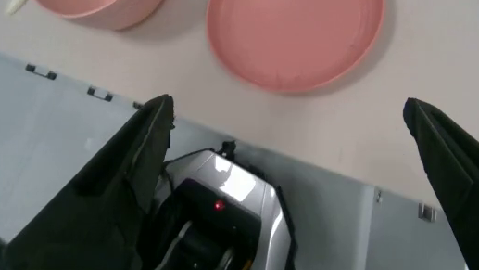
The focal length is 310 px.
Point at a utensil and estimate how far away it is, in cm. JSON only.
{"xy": [297, 6], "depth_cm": 32.0}
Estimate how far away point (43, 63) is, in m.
0.37
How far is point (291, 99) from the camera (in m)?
0.29
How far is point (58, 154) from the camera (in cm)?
130.4
